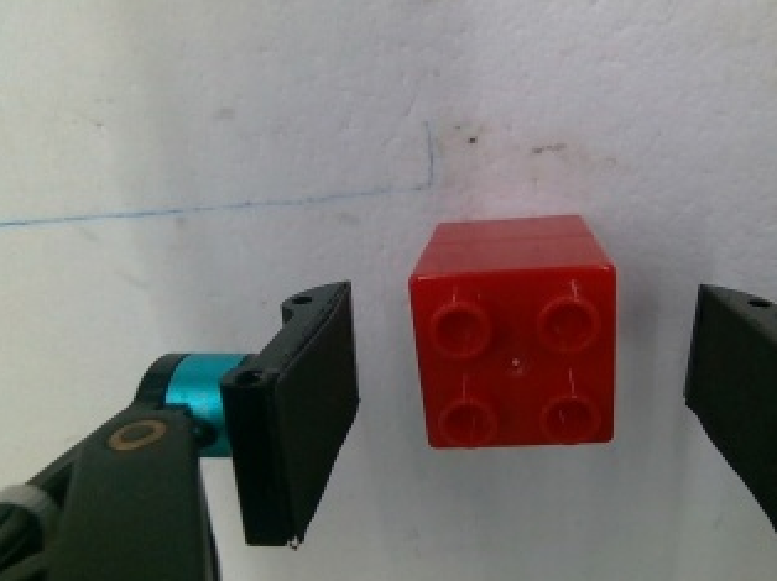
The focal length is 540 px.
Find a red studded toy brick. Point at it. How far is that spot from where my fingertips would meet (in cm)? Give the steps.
Where the fingertips would meet: pixel (516, 330), depth ~ 11.4 cm
Red studded toy brick: pixel (510, 283), depth ~ 8.0 cm
Ahead = object depth - fingertip depth = 8.0 - 11.4 = -3.4 cm
Right of the fingertips ~ -0.4 cm
Down from the fingertips ~ -0.9 cm
Total distance = sqrt(ahead**2 + right**2 + down**2) = sqrt((-3.4)**2 + (-0.4)**2 + (-0.9)**2) = 3.5 cm
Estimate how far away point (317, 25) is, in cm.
10.7
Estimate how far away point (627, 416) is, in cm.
13.2
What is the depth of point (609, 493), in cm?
13.9
